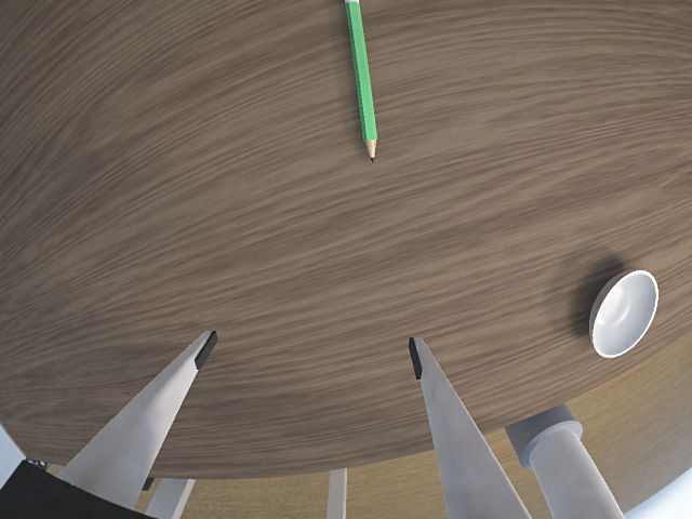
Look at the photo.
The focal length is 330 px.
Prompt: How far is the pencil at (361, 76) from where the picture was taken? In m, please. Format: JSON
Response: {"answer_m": 0.209}

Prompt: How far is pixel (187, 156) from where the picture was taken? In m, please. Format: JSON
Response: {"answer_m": 0.238}

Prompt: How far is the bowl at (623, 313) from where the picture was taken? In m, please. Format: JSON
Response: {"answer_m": 0.268}

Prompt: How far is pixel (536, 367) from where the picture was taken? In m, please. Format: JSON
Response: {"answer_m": 0.292}

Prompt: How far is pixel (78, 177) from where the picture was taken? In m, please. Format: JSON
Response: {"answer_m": 0.243}

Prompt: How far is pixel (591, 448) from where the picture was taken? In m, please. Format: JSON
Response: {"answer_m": 1.636}

